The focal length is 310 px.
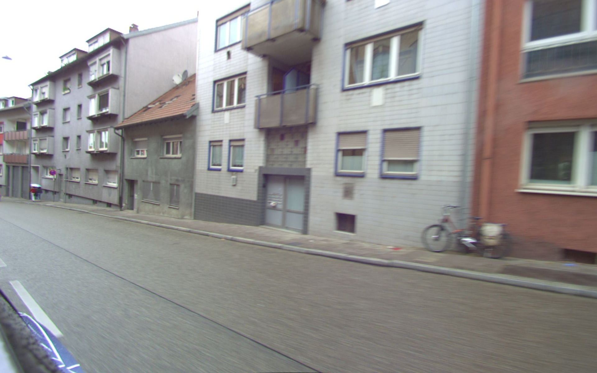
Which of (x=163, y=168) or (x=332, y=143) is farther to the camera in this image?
(x=163, y=168)

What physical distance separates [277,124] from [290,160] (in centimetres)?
136

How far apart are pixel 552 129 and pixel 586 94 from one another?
0.79 metres

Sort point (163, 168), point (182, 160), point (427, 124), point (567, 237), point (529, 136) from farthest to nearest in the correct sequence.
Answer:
point (163, 168) → point (182, 160) → point (427, 124) → point (529, 136) → point (567, 237)

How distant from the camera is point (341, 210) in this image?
9.69 meters

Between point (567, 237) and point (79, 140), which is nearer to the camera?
point (567, 237)

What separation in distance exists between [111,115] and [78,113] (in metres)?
9.03

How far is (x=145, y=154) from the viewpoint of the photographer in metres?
19.4

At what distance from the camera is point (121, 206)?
21.6m

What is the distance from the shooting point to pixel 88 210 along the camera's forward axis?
75.5ft

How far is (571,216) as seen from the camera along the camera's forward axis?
6.16m

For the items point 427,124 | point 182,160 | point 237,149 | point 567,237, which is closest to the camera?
point 567,237

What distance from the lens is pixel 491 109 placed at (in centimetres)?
696

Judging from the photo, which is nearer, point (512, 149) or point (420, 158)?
point (512, 149)

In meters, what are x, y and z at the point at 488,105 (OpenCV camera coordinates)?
(4.42, -1.77, 7.03)

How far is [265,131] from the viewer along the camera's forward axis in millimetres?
12149

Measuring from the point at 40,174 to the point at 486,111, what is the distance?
4212cm

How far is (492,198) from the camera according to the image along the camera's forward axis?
7052 millimetres

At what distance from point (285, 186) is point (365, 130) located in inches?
152

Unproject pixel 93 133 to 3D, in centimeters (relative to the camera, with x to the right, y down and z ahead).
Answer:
(-1575, -395, 2434)

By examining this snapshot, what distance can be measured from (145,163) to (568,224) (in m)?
19.6

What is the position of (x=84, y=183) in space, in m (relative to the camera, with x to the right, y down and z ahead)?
(-18.20, -0.16, 26.93)

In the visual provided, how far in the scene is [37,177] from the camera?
36.5m
